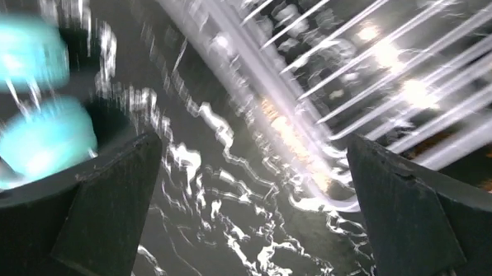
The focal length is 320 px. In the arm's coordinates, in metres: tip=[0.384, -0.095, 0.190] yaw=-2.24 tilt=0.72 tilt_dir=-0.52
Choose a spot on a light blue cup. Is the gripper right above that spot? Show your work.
Light blue cup: at (40, 143)
Where the gripper would land: (279, 89)
Offset right in the picture ≈ -0.210 m
Offset up in the picture ≈ -0.046 m
Picture right, in the arm's axes = (cos(yaw), sin(yaw)) = (cos(-2.24), sin(-2.24)) = (-0.620, -0.784)
Picture up, in the arm's axes = (-sin(yaw), cos(yaw)) = (0.784, -0.620)
Move = offset right * picture right + offset up * picture up = -0.210 * (-0.620, -0.784) + (-0.046) * (0.784, -0.620) = (0.094, 0.193) m
Target = tip + move = (0.384, -0.095) + (0.094, 0.193) = (0.478, 0.098) m
Length of the move = sqrt(0.094^2 + 0.193^2) = 0.215 m
Lined up (within 0.02 m)? 0.215 >= 0.02, so no
